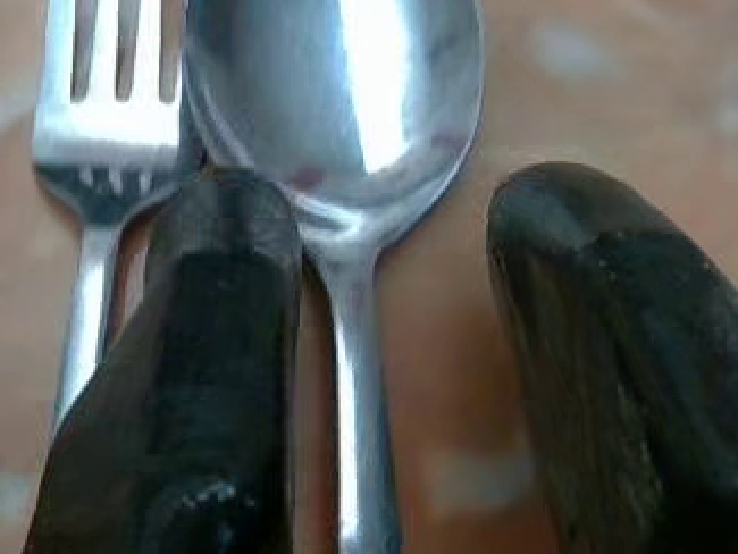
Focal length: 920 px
So how far away from us is the fork at x=112, y=57 in this picture?
Options: 7 in | 3 in | 5 in
5 in
Find the depth of the spot at pixel x=384, y=80.
Options: 2 in | 1 in | 10 in | 5 in
5 in
At what distance from the camera does the spoon at x=337, y=35 appear?
Options: 7 in | 5 in | 10 in
5 in
Which is closer to the camera if you compare the spot at pixel x=253, y=430 and the spot at pixel x=348, y=543?
Options: the spot at pixel x=348, y=543 | the spot at pixel x=253, y=430
the spot at pixel x=253, y=430
